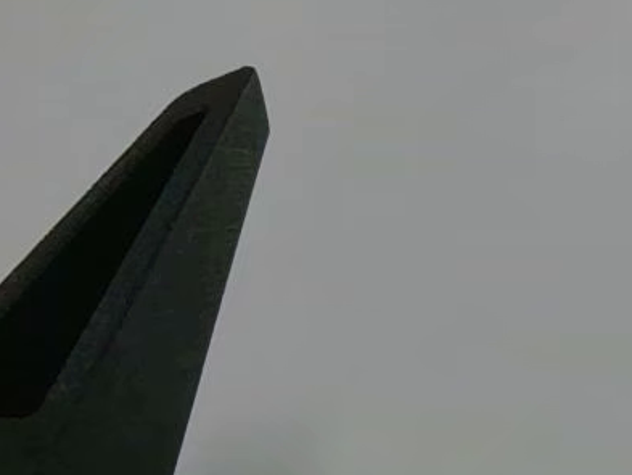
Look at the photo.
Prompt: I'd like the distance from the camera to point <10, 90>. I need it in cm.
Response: Approximately 35.6 cm.

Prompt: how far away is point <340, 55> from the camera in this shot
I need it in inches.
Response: Depth: 13.6 in.

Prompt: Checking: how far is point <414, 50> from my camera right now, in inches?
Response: Roughly 13.4 in from the viewpoint.

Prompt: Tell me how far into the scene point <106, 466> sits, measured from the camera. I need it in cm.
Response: Depth: 9.2 cm.

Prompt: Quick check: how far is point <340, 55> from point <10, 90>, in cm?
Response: Estimated: 10.3 cm.

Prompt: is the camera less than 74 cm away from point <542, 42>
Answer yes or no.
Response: yes

